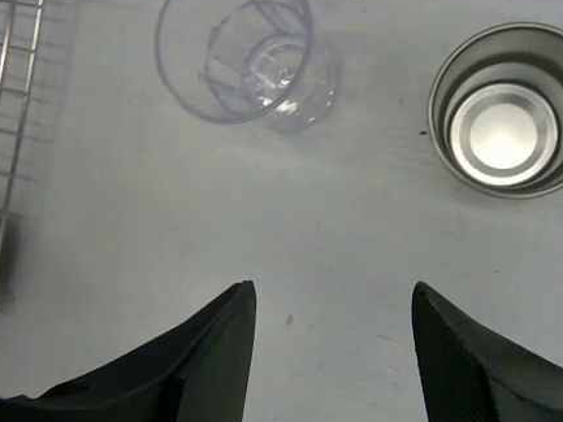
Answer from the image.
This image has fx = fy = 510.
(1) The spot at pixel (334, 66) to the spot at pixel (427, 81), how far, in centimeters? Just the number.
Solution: 5.8
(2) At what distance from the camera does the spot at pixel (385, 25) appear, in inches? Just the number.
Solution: 12.1
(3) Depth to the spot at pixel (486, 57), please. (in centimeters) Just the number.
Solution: 23.8
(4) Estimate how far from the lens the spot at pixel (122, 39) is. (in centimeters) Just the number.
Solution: 37.2
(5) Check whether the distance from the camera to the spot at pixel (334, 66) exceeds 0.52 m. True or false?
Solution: false
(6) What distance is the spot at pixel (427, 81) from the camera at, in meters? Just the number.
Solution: 0.300
